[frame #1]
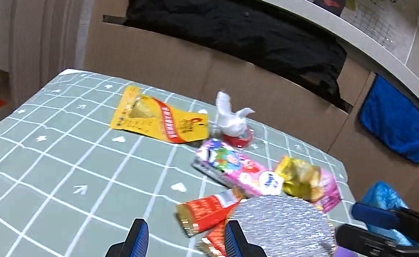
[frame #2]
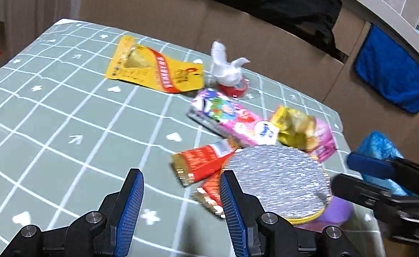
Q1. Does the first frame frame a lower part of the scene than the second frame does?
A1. no

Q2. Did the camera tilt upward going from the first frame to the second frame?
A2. no

